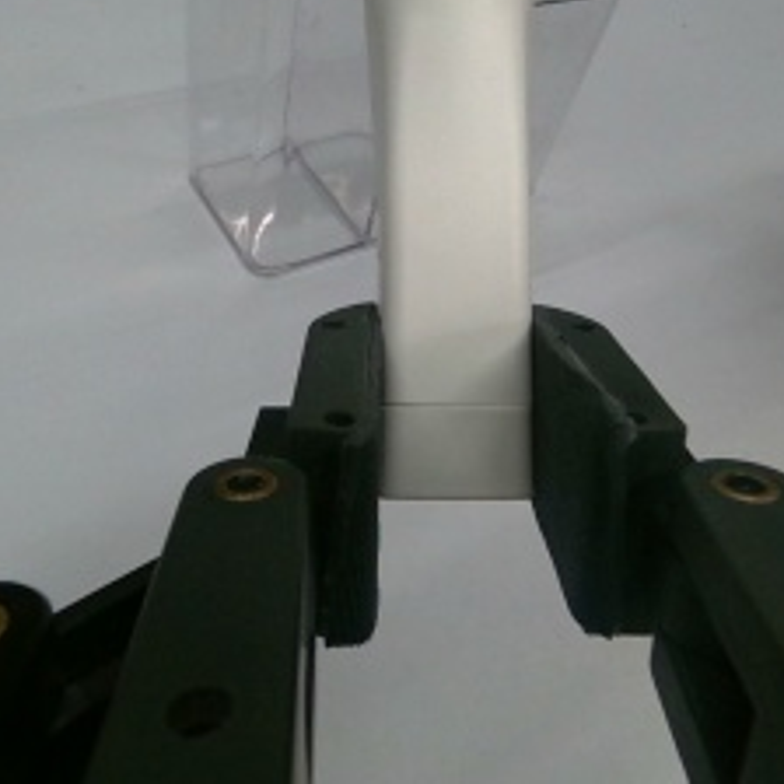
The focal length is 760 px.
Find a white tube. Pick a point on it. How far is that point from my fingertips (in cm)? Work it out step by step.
Where the fingertips would meet: pixel (464, 415), depth: about 11.4 cm
White tube: pixel (453, 243), depth: about 9.2 cm
Forward = object depth - fingertip depth = 9.2 - 11.4 = -2.2 cm
Right of the fingertips: about -0.3 cm
Down from the fingertips: about -2.2 cm
Straight-line distance = sqrt(forward^2 + right^2 + down^2) = sqrt((-2.2)^2 + (-0.3)^2 + (-2.2)^2) = 3.1 cm
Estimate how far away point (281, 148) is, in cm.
21.4
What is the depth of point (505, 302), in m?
0.093
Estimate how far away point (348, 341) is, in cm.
9.3
